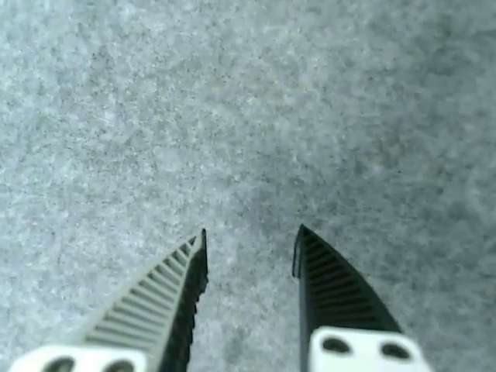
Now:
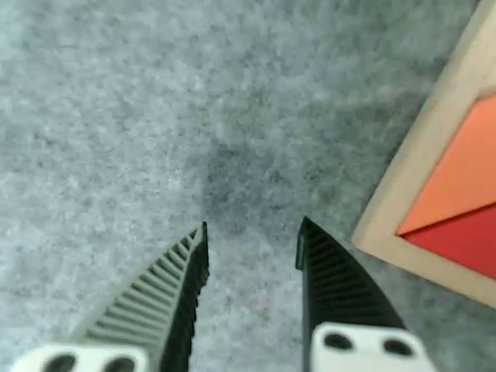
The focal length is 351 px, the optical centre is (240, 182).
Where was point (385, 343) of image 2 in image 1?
on the gripper
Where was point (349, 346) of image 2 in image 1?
on the gripper
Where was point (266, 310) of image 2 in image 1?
out of view
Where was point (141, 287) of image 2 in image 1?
on the gripper
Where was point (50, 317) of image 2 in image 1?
[211, 340]
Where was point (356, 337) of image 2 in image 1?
on the gripper
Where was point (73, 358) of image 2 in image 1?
on the gripper
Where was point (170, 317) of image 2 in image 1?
on the gripper
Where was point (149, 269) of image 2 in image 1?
on the gripper
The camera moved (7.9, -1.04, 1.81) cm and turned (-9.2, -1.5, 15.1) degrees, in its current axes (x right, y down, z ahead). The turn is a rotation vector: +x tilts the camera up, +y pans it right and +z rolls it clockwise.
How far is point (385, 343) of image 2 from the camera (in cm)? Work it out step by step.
Match in image 1: it moves with the camera, so can't triangulate
Depth ≈ 7.2 cm
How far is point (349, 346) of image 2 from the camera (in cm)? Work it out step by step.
Match in image 1: it moves with the camera, so can't triangulate
Depth ≈ 7.2 cm
